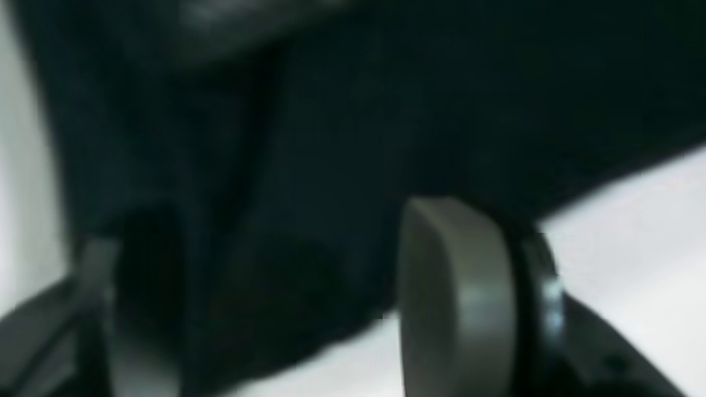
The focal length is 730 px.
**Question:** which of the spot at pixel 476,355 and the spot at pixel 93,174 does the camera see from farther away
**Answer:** spot at pixel 93,174

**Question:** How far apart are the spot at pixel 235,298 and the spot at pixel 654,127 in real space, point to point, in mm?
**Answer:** 110

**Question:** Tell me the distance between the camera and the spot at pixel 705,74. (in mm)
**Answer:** 187

